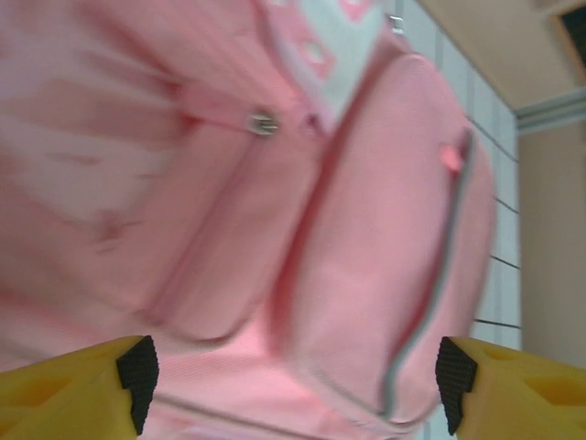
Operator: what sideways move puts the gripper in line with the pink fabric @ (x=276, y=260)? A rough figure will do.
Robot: Left: 8 mm.
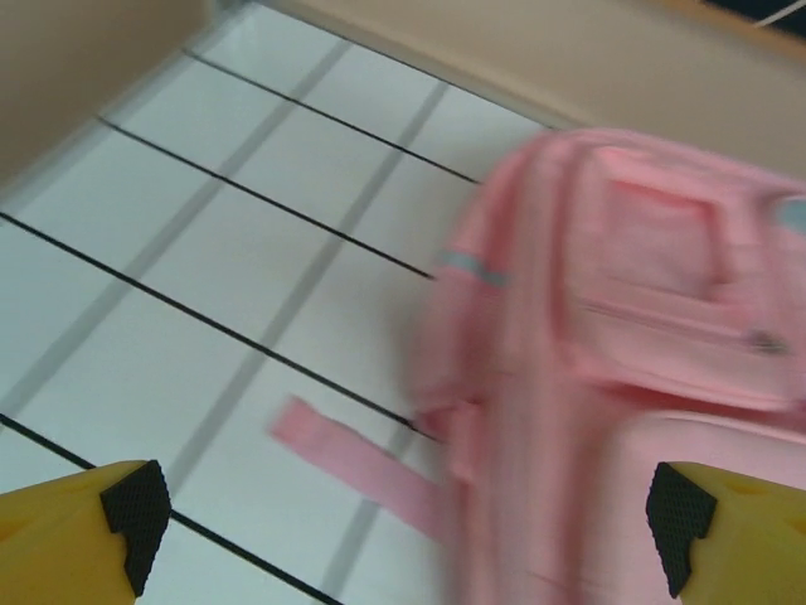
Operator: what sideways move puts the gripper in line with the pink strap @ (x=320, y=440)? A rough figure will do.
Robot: Left: 48 mm.
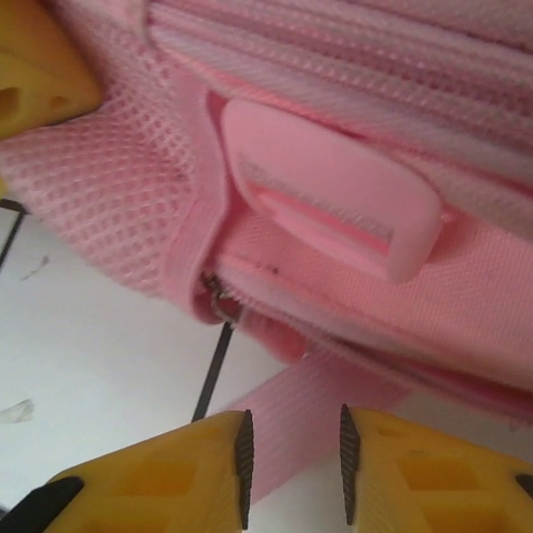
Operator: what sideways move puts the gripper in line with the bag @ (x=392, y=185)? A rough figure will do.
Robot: Right: 14 mm.
